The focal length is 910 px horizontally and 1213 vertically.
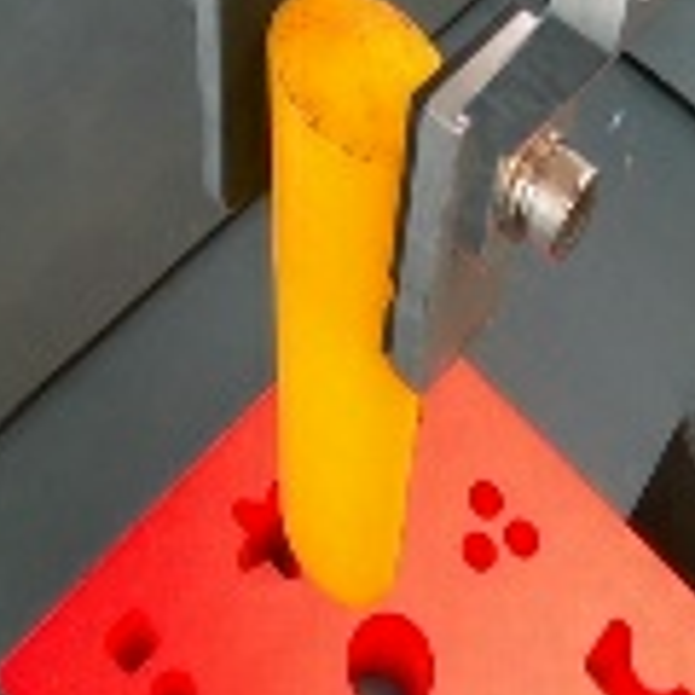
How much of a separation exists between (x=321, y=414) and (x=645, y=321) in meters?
0.39

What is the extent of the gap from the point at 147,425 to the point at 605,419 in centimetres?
23.9

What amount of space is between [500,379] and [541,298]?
5.2 cm

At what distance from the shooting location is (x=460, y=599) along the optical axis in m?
0.38

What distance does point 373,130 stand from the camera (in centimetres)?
14.5

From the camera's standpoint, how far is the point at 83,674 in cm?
34.6

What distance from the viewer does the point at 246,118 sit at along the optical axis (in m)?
0.15

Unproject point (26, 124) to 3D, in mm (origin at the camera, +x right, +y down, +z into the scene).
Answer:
(-160, -83, 447)

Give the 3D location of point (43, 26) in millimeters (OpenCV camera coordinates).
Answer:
(-152, -120, 451)

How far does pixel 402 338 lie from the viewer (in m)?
0.14

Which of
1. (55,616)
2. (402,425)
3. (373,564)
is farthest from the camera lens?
(55,616)

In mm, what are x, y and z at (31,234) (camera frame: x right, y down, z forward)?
(-159, -43, 450)

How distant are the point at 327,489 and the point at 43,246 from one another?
30.9cm

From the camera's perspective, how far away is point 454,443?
0.41 meters

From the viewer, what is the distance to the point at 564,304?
1.711 feet

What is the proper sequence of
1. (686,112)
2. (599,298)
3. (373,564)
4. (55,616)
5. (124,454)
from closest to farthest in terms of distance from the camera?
(373,564) → (55,616) → (124,454) → (599,298) → (686,112)

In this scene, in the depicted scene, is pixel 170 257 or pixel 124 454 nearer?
pixel 124 454

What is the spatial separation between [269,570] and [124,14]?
24.0cm

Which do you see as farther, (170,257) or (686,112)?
(686,112)

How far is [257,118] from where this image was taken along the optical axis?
157 mm

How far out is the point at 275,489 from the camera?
0.39 metres

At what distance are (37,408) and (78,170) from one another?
3.71 inches

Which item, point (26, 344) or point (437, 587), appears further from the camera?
point (26, 344)
